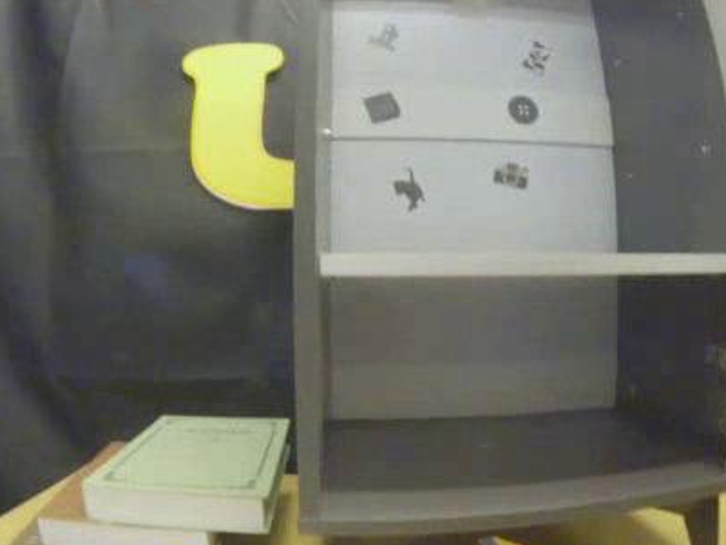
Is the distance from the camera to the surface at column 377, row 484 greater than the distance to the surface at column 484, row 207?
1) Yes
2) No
2
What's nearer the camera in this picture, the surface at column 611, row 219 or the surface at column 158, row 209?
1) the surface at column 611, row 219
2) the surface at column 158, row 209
1
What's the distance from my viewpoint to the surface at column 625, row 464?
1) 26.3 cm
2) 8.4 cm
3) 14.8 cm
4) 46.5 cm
4
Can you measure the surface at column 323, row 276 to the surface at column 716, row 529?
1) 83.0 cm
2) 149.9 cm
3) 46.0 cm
3
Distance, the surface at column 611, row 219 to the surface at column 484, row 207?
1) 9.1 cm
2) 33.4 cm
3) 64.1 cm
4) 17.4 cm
4
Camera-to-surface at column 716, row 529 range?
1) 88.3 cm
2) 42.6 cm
2
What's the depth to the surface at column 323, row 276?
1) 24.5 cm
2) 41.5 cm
2
